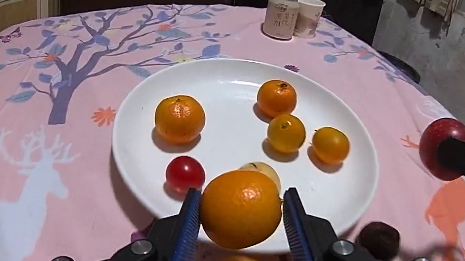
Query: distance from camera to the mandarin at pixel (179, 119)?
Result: 237 mm
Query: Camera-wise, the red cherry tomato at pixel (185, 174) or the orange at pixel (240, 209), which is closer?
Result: The orange
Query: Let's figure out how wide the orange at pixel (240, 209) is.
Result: 35 mm
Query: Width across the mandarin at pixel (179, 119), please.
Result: 46 mm
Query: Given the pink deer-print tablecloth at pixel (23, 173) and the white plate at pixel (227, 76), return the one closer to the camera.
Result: The pink deer-print tablecloth
